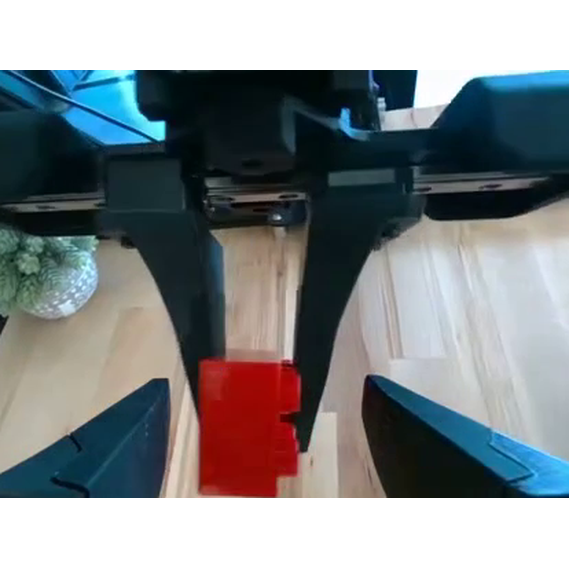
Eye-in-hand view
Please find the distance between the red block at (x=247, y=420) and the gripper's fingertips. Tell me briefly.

The gap between the jaw tips and the red block at (x=247, y=420) is about 1.0 cm.

